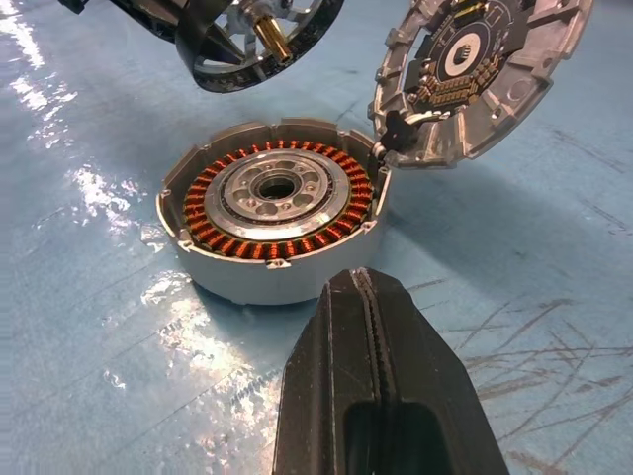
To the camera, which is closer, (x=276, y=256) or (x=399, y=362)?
(x=399, y=362)

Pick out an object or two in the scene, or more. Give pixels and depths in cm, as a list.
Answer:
- dark board (466, 54): 15.0 cm

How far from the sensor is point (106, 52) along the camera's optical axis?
375mm

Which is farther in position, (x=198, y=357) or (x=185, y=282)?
(x=185, y=282)

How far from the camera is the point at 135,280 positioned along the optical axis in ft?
0.56

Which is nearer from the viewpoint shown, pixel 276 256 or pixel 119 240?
pixel 276 256

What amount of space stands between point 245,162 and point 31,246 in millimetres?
116

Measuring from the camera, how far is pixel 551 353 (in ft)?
0.45

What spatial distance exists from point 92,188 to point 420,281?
185 mm

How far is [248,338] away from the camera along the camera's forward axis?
149 mm

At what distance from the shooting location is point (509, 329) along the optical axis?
0.14 m

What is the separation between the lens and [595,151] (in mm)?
221

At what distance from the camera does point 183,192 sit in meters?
0.17

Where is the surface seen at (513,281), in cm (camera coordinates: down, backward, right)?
(1.8, -16.0, 8.3)

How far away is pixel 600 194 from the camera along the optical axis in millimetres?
195

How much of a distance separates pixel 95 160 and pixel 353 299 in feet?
0.73

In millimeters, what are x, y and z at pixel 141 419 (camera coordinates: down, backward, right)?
(61, -130, -58)

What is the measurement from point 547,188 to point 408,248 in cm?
8.7
